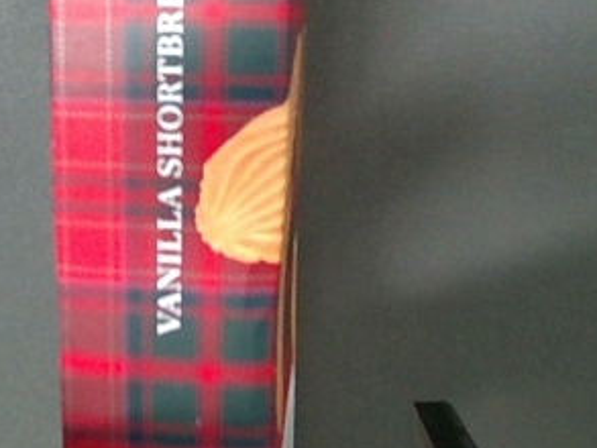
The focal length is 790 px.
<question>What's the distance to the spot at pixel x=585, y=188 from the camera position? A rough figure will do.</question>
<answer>0.23 m</answer>
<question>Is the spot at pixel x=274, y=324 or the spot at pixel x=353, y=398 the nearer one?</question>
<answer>the spot at pixel x=274, y=324</answer>
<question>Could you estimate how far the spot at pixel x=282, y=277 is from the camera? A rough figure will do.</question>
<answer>0.14 m</answer>
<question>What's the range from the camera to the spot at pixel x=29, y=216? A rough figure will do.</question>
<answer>0.24 m</answer>
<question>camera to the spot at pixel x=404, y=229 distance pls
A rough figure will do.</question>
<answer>0.24 m</answer>
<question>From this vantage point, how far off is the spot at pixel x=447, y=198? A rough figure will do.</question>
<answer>0.23 m</answer>
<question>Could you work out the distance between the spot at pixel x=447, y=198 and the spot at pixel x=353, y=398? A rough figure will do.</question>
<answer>0.07 m</answer>
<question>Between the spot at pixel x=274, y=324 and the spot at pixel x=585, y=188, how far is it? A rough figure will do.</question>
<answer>0.13 m</answer>
